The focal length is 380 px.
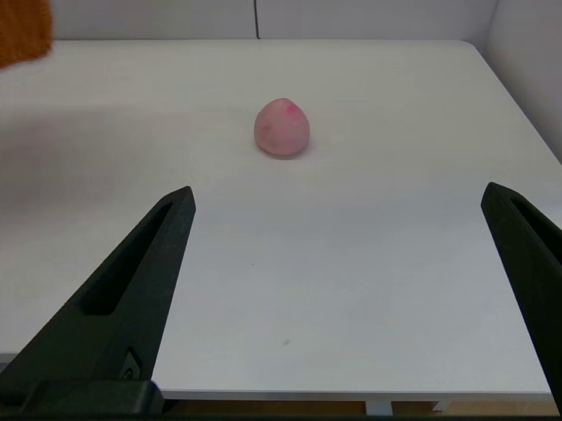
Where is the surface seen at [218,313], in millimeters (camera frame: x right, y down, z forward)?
(-45, 75, 276)

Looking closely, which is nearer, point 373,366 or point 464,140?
point 373,366

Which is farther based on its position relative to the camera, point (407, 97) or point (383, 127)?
point (407, 97)

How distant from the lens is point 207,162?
40.8cm

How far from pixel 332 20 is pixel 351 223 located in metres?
0.441

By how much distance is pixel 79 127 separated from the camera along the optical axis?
47.0cm

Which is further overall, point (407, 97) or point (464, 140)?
point (407, 97)

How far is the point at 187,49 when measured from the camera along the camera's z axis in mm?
637

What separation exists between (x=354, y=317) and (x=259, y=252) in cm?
9.5

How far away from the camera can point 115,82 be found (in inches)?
21.80

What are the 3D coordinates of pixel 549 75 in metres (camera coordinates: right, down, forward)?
(0.331, -0.166, 0.443)

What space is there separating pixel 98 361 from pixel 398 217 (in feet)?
0.998

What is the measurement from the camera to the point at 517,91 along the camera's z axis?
0.518m

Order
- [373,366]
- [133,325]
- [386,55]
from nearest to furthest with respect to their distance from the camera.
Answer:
[133,325], [373,366], [386,55]

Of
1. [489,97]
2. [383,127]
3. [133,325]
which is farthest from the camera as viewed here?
[489,97]

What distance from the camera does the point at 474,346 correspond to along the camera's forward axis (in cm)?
24.7

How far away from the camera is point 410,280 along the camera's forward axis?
0.288 meters

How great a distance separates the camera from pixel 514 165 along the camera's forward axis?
1.263ft

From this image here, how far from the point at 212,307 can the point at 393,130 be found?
0.295 meters

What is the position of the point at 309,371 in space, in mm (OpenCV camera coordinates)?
(18, 104, 242)

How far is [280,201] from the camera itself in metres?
0.359

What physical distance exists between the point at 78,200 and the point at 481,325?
36.6 cm

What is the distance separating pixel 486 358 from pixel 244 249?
0.195 meters
